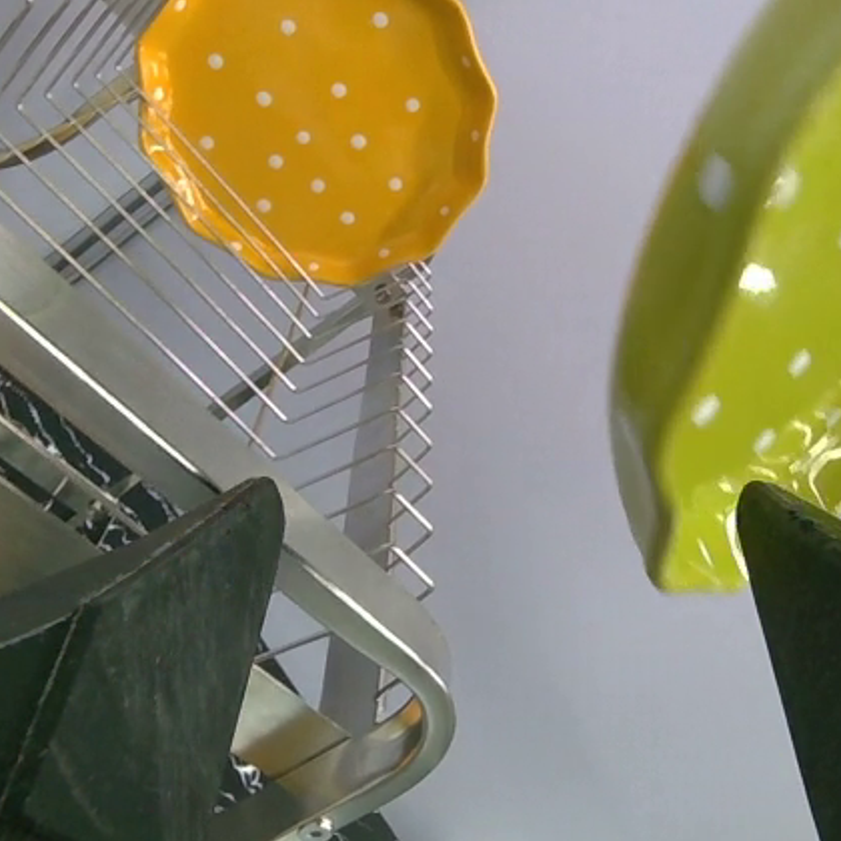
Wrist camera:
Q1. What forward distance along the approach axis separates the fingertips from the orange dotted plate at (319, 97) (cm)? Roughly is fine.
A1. 34 centimeters

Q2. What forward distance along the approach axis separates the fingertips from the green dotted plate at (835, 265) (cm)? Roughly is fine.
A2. 4 centimeters

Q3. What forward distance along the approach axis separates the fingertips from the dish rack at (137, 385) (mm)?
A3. 16 millimeters

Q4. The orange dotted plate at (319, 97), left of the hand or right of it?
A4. left

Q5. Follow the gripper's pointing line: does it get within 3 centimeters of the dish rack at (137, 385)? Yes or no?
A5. no

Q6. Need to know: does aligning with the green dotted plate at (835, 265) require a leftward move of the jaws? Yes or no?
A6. no

